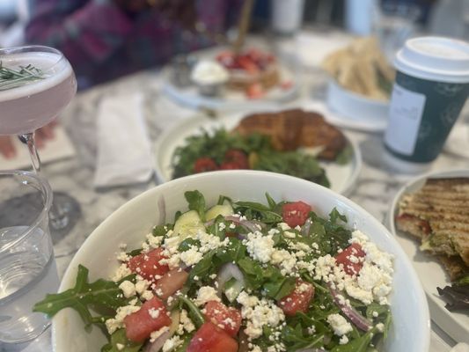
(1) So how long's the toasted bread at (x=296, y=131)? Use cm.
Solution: 12.6 cm
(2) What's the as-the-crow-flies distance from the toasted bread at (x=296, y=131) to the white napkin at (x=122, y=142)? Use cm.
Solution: 20.7 cm
